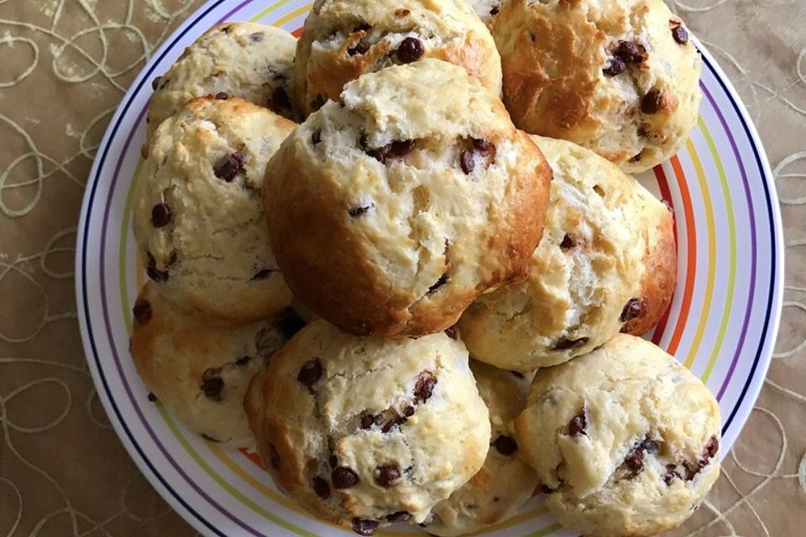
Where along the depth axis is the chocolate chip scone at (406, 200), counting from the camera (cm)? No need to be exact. 38 centimetres
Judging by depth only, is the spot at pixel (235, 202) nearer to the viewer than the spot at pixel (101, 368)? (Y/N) Y
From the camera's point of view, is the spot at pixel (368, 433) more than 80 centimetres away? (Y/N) N
